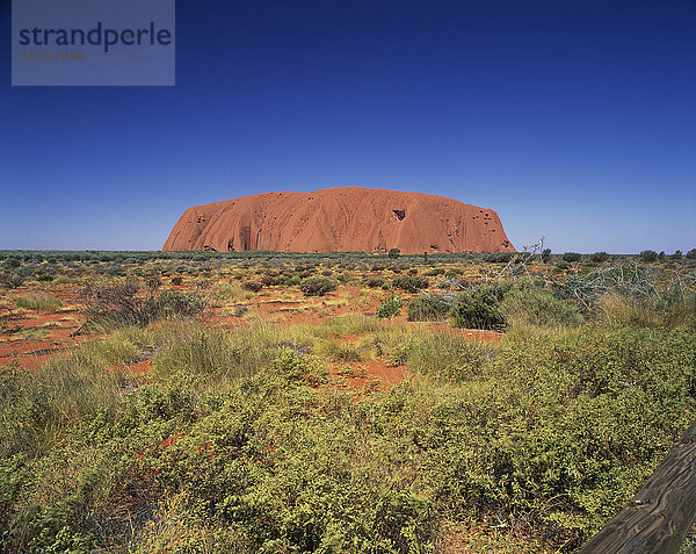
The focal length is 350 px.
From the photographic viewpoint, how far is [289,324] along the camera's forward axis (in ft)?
29.1

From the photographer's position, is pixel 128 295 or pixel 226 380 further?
pixel 128 295

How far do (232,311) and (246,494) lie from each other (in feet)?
30.9

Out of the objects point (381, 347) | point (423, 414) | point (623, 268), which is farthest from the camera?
point (623, 268)

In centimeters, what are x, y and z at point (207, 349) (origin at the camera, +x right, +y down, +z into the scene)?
(-221, 113, 543)

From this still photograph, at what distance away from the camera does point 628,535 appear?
5.38 feet

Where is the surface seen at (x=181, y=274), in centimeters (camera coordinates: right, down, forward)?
(-1198, -17, 2486)

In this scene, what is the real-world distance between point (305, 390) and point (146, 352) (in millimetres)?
4350

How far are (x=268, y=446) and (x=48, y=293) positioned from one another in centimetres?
1774

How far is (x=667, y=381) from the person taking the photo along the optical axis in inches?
139

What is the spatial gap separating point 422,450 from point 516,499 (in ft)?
2.41

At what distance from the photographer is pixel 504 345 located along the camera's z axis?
5.80 m

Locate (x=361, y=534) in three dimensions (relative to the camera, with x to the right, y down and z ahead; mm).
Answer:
(78, 1512, 2029)

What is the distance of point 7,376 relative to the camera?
420 centimetres

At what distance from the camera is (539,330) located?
6.55 meters

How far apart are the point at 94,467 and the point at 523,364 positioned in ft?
14.7

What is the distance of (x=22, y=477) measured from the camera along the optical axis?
230cm

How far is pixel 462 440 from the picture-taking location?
2.75m

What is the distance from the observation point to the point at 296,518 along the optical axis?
6.72 ft

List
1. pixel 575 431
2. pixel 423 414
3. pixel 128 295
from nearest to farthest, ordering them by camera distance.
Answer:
1. pixel 575 431
2. pixel 423 414
3. pixel 128 295

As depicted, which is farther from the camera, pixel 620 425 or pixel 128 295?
pixel 128 295

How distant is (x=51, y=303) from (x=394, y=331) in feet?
41.3

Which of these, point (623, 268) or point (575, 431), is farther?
point (623, 268)
